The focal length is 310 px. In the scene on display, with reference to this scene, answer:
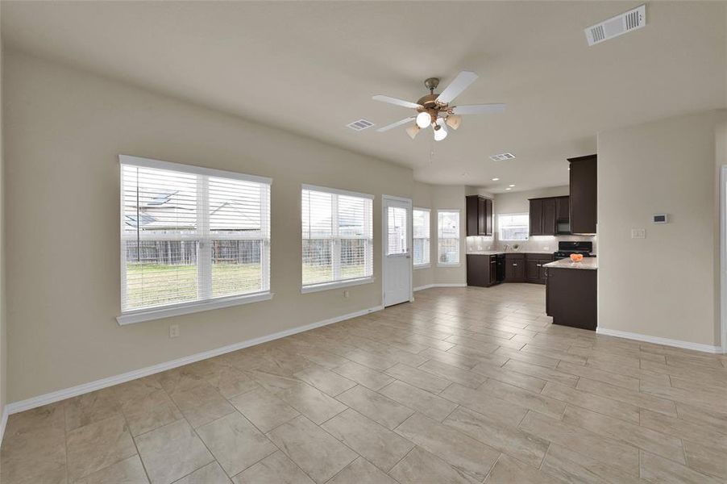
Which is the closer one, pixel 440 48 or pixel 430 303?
pixel 440 48

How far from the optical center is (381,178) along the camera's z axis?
19.2 ft

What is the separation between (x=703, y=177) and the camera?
3666mm

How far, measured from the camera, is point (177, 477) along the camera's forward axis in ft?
5.82

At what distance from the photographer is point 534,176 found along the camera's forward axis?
7.38 metres

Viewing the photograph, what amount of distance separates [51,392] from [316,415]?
225 centimetres

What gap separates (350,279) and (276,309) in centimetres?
147

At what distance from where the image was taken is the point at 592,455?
1.92 meters

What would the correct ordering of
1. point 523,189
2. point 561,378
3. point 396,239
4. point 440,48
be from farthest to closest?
point 523,189
point 396,239
point 561,378
point 440,48

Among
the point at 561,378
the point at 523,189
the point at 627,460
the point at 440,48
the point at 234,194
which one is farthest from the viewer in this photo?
the point at 523,189

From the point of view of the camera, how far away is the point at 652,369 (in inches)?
125

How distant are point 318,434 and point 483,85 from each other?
3284 mm

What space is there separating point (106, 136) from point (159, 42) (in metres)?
1.11

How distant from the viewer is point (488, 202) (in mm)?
9414

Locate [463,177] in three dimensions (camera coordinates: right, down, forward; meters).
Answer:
(2.43, -1.56, 7.63)

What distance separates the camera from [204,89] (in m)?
3.12

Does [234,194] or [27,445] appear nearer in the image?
[27,445]

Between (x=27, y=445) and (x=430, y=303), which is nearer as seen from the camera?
(x=27, y=445)

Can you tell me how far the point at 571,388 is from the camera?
277 cm

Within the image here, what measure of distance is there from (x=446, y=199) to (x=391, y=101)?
21.1ft

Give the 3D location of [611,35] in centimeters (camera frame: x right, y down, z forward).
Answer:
(179, -148, 225)

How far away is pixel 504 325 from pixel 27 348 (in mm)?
5389

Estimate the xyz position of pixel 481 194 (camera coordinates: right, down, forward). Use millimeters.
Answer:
(3512, -1402, 9297)
